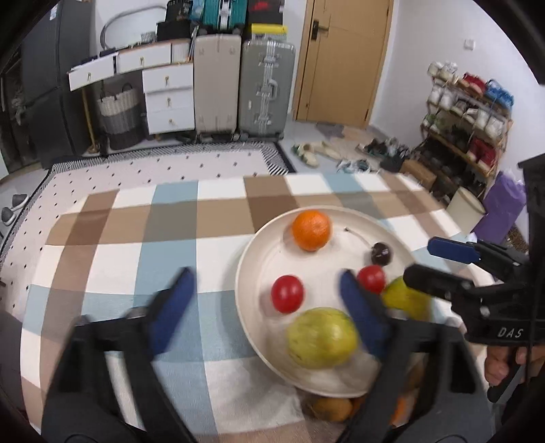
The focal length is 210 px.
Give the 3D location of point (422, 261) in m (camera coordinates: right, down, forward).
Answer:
(0.211, 0.064, 0.220)

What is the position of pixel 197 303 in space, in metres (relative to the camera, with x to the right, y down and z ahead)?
(-0.061, 0.079, 0.166)

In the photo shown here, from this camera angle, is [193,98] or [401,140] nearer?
[193,98]

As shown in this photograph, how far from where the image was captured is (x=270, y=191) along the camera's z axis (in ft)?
0.956

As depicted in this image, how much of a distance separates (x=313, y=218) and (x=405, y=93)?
7.008 feet

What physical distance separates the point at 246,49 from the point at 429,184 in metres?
1.444

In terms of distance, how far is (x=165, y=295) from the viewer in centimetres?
8.4

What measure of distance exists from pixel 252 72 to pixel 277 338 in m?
1.389

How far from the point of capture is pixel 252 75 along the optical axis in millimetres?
1126

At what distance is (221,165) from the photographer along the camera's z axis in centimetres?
116.2

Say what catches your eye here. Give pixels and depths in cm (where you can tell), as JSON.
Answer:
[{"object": "dotted rug", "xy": [153, 170], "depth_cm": 107.6}, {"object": "cream plate", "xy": [258, 258], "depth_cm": 19.2}, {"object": "dark cherry", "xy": [381, 253], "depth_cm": 19.6}, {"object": "shoe rack", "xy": [467, 112]}]

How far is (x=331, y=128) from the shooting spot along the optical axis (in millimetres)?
1867

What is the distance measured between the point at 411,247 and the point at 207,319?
10.52 inches

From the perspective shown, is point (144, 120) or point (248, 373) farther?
point (144, 120)

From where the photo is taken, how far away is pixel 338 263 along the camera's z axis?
0.208 metres

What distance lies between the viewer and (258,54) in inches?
40.39

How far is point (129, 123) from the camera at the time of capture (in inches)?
46.27

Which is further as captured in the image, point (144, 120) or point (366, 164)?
point (144, 120)
